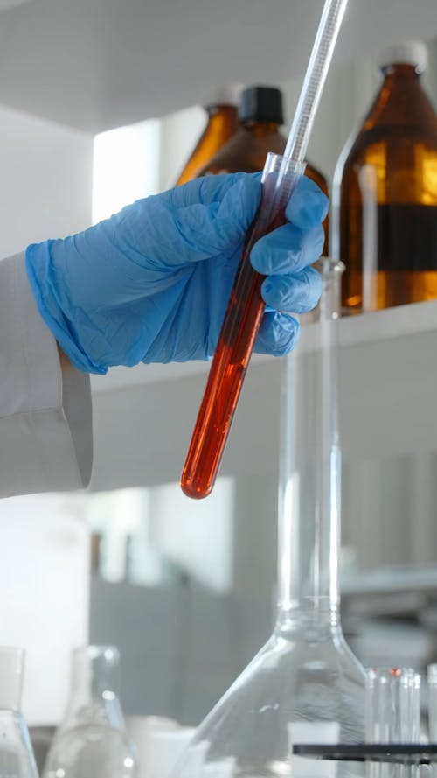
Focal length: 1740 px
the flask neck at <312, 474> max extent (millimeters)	190
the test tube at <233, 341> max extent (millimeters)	162
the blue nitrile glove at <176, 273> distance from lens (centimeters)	92
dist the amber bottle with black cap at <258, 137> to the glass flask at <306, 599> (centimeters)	30
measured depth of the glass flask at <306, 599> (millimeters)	900
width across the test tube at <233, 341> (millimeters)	15
